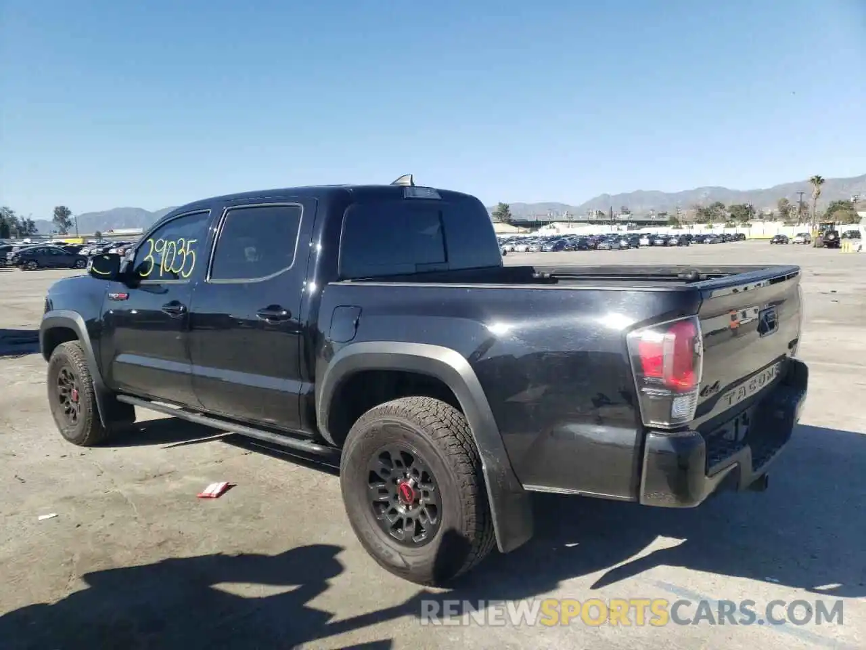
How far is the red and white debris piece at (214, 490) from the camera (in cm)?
436.3
